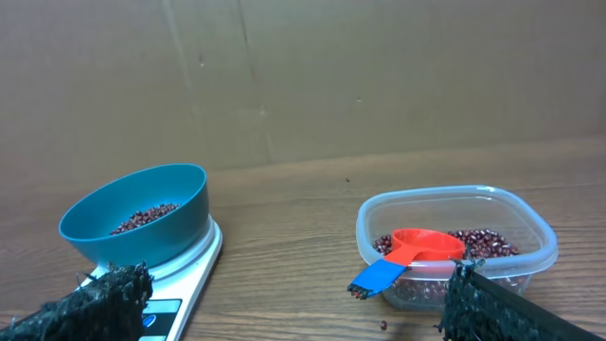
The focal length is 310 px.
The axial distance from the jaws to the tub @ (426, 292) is 123 millimeters.
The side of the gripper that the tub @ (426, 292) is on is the right.
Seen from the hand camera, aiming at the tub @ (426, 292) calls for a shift down.
